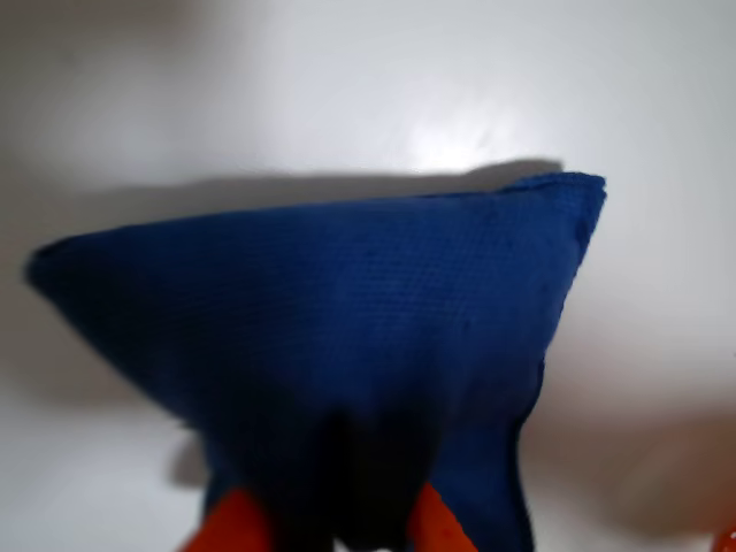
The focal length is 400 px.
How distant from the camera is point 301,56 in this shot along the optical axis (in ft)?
0.27

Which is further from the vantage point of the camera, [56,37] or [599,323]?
[599,323]

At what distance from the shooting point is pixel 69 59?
7.5 cm

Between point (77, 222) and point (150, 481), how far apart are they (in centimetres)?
8.2

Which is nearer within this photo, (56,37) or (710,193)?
(56,37)

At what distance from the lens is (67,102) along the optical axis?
3.09 inches

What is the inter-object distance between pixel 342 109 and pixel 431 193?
28 mm

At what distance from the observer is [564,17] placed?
84 millimetres

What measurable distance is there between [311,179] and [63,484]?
0.12m

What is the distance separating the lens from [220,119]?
8.3cm

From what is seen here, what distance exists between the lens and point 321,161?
90mm

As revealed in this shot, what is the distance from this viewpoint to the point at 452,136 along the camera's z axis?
0.09 meters

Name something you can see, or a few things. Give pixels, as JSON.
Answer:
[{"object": "bag", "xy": [344, 345]}]

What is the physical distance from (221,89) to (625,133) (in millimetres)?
94

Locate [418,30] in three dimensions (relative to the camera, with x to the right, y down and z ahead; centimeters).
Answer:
(1.1, -5.1, 8.2)

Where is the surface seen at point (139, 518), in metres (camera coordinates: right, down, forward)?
(-0.073, 0.076, 0.129)

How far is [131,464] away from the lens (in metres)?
0.12
